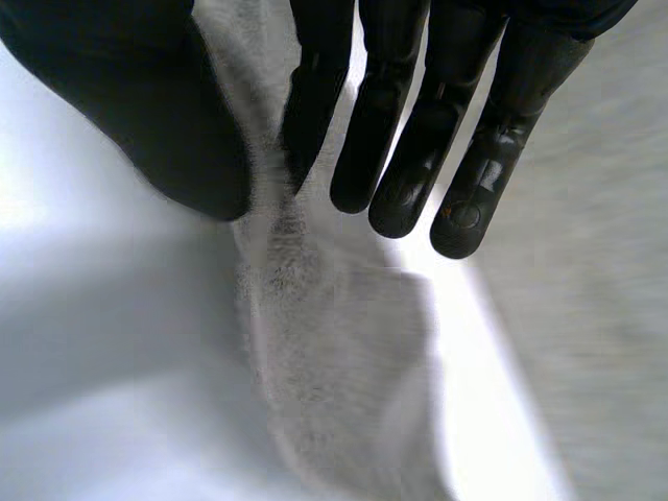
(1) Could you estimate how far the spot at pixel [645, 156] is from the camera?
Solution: Around 528 mm.
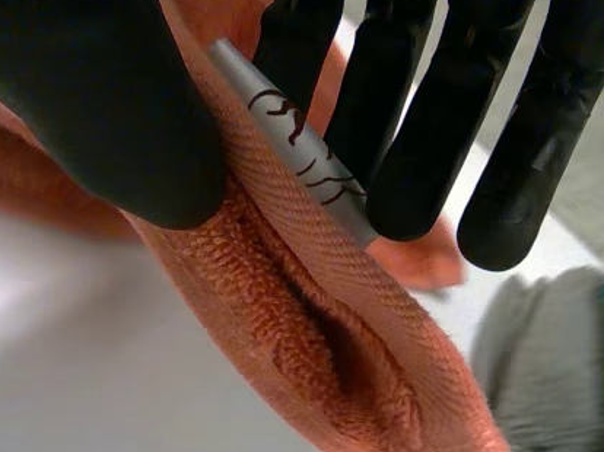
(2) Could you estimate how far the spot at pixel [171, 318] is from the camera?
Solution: Around 189 mm.
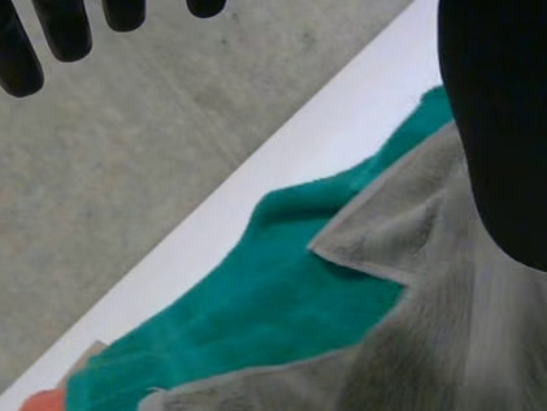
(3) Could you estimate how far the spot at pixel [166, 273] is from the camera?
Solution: Around 611 mm.
